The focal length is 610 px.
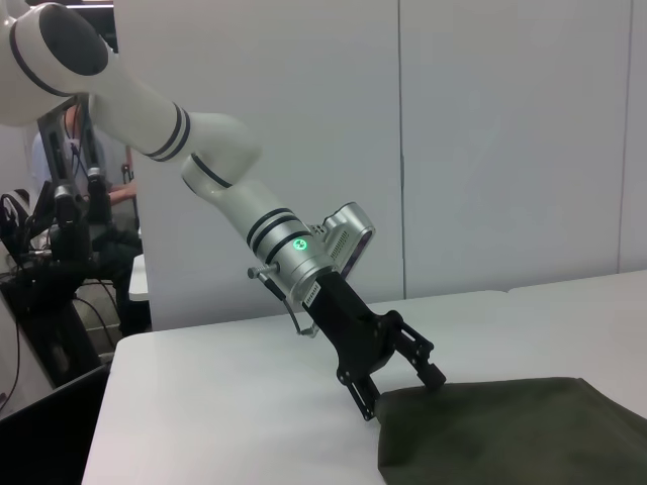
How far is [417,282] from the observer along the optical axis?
992 mm

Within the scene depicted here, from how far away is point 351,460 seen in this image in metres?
0.527

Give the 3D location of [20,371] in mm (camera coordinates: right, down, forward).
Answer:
(-845, 349, 1691)

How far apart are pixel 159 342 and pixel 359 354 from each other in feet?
1.288

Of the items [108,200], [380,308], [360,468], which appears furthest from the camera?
[108,200]

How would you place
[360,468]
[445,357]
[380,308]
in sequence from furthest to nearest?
[380,308], [445,357], [360,468]

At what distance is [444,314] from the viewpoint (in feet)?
2.920

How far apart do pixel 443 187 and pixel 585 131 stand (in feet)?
0.823

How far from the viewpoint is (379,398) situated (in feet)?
1.966

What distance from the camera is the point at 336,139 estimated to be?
0.897 m

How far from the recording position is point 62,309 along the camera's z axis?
174.4 cm

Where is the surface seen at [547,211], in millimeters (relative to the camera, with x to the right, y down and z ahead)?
(358, -53, 1012)

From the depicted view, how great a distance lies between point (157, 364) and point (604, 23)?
2.682 feet

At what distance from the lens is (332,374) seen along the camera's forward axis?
2.311 feet

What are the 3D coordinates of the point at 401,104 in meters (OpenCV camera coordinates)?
(0.107, -0.206, 0.903)

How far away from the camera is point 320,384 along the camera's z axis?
679mm

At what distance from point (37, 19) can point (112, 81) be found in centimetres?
7.2

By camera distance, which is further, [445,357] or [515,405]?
[445,357]

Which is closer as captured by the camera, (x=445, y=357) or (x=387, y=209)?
(x=445, y=357)

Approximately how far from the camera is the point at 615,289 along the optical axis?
96.5 centimetres

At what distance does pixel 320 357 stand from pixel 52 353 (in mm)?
1304

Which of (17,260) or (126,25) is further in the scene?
(17,260)

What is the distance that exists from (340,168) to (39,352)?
1255mm
